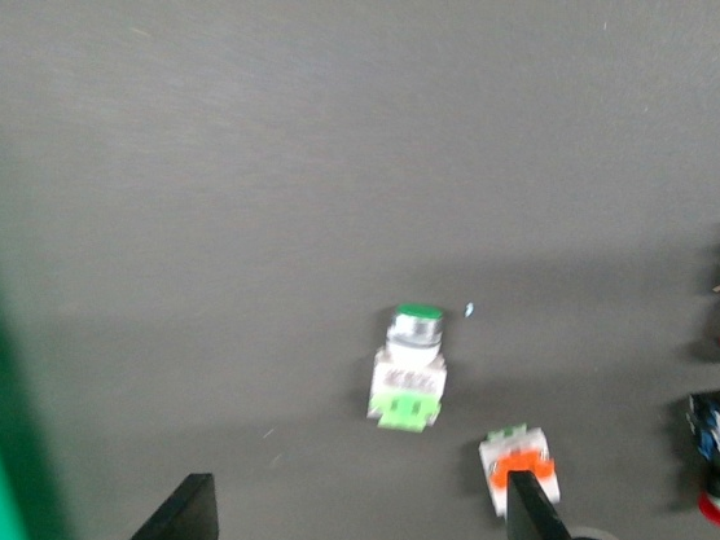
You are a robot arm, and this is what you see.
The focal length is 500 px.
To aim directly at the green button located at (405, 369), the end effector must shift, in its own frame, up.
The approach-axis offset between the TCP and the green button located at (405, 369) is 11.0 cm.
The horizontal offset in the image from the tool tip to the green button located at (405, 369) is 1.6 cm right.
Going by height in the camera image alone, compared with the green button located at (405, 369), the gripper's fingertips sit lower.
